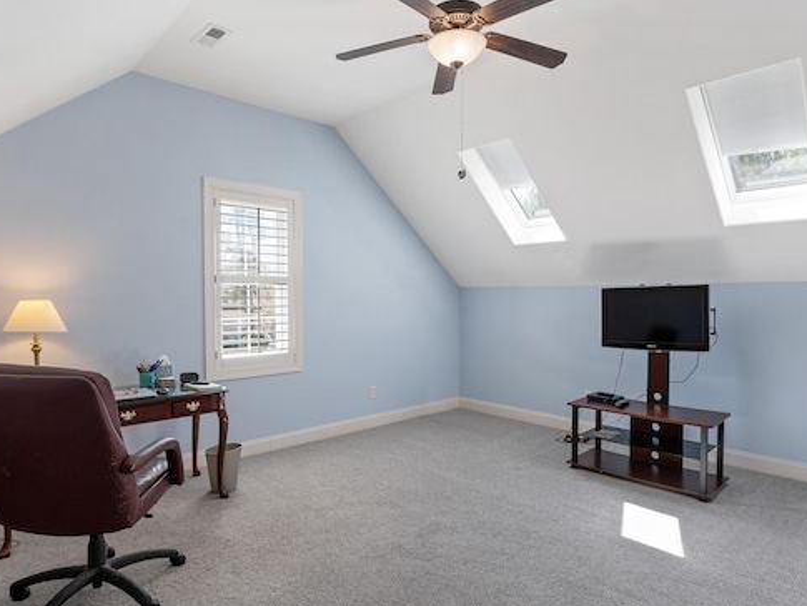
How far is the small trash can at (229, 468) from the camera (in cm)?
350.6
